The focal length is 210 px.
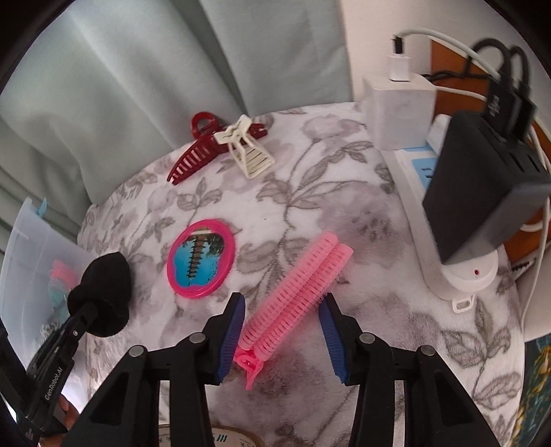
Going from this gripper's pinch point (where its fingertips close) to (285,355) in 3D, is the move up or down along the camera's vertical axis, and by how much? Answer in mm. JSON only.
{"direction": "down", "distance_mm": 34}

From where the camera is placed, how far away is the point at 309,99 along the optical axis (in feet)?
0.683

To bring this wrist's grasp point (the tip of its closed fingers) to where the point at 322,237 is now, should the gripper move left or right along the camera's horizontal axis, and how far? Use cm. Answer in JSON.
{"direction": "right", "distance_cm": 2.5}

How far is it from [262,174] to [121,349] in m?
0.242

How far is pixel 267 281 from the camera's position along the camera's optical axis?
14.3 cm

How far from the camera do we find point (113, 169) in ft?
0.855

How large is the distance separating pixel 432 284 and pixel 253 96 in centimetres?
24.1

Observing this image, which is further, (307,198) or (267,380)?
(307,198)

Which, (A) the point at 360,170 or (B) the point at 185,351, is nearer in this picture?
(B) the point at 185,351

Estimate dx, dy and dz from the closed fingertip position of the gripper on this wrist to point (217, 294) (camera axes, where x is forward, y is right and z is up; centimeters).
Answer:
(2.2, -4.7, -0.3)

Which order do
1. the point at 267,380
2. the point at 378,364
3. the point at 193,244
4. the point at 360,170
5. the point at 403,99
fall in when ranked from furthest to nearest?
the point at 193,244 → the point at 360,170 → the point at 267,380 → the point at 403,99 → the point at 378,364

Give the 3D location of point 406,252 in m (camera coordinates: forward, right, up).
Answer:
(0.119, 0.083, -0.006)

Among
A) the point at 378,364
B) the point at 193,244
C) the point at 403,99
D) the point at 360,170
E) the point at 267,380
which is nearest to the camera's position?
the point at 378,364

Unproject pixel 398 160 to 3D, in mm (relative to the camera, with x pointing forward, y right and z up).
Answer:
(121, 83, 57)

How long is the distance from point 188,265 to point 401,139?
19.2cm

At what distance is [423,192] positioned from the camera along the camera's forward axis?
0.105m

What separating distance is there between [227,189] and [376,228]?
139 mm

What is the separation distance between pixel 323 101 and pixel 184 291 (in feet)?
0.839

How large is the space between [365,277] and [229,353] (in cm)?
9.0

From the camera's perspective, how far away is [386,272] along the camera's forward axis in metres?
0.119

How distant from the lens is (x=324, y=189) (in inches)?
6.29

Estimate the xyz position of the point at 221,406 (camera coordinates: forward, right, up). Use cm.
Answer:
(11.2, -4.0, -11.6)

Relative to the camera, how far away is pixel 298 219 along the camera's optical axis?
0.156m

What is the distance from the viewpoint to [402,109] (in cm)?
9.3

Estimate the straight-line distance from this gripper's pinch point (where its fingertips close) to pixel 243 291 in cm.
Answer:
3.0

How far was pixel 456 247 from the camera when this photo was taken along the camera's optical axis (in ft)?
0.217

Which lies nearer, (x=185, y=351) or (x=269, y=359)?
(x=185, y=351)
